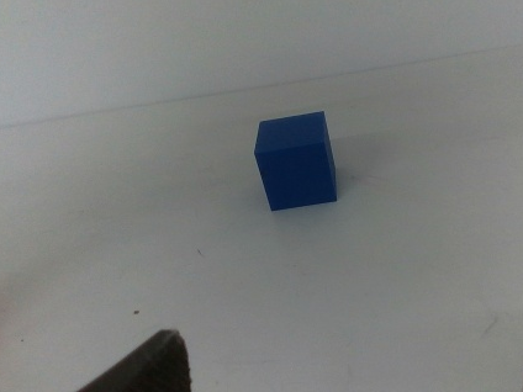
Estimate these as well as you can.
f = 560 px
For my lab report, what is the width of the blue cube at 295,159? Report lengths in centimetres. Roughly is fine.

5 cm.

